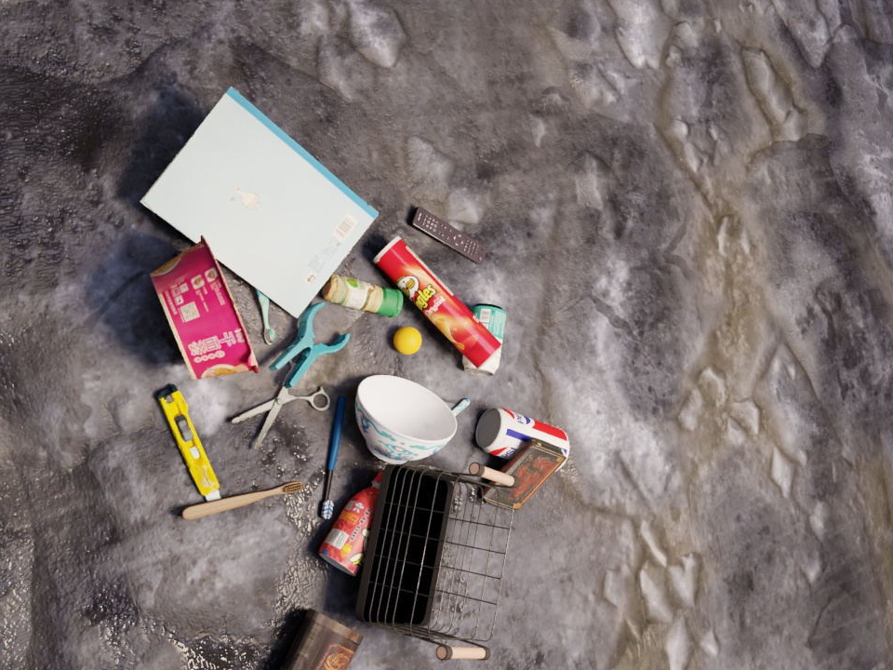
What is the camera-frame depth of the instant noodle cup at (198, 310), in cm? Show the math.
Edges: (178, 254), (228, 374)
Real size across the view ≈ 15.5 cm
Size in pixels = √((228 − 178)² + (374 − 254)²) = 130 px
Focal length ≈ 850 px
Distance = focal length × real size ÷ size in pixels = 850 × 15.5 ÷ 130 = 101.3 cm
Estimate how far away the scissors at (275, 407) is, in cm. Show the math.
Edges: (251, 445), (330, 401)
Real size across the view ≈ 12.0 cm
Size in pixels = √((330 − 251)² + (445 − 401)²) = 90 px
Distance = focal length × real size ÷ size in pixels = 850 × 12.0 ÷ 90 = 113.3 cm
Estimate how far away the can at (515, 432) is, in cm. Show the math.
Edges: (476, 424), (569, 456)
Real size across the view ≈ 14.7 cm
Size in pixels = √((569 − 476)² + (456 − 424)²) = 98 px
Distance = focal length × real size ÷ size in pixels = 850 × 14.7 ÷ 98 = 127.5 cm
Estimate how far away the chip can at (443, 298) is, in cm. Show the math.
Edges: (384, 247), (498, 367)
Real size across the view ≈ 23.6 cm
Size in pixels = √((498 − 384)² + (367 − 247)²) = 166 px
Distance = focal length × real size ÷ size in pixels = 850 × 23.6 ÷ 166 = 120.8 cm
